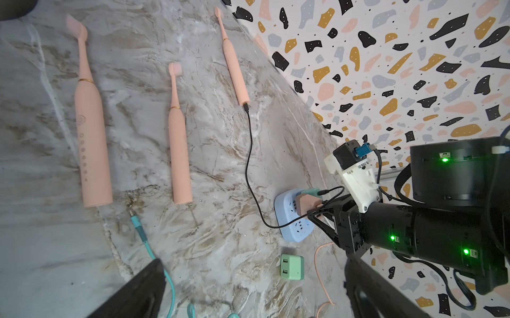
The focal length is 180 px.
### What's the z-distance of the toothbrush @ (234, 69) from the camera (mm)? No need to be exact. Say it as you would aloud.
Three hundred seventy-five millimetres

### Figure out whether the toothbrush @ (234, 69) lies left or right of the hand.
Left

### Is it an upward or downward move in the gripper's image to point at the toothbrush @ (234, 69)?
Up

